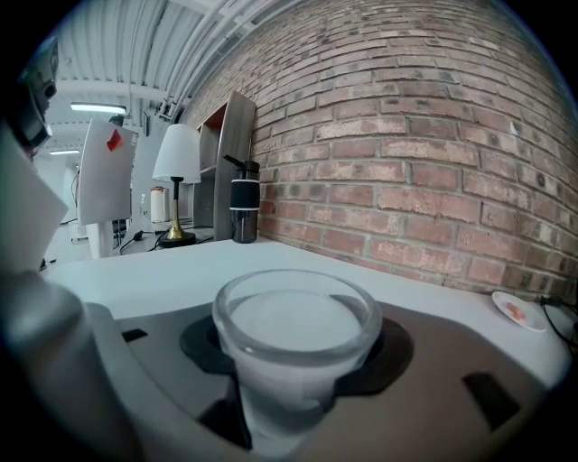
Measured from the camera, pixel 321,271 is 27.7 centimetres away.
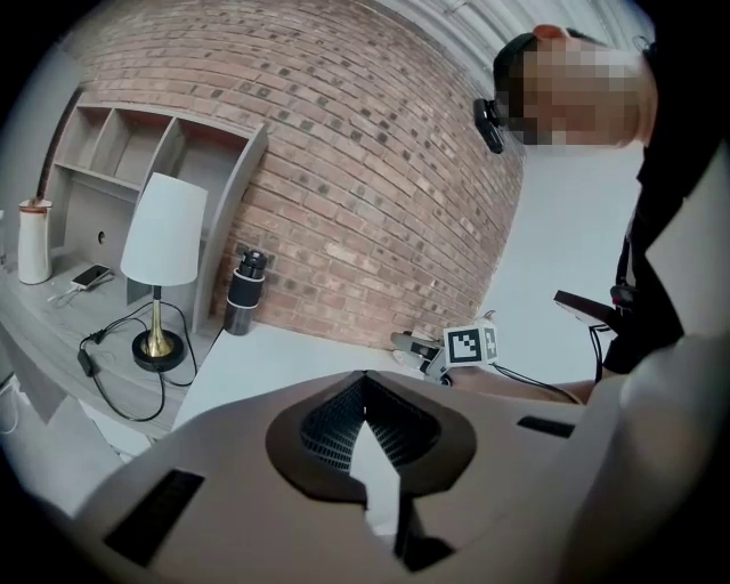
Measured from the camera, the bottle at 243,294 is 41.3 centimetres away.
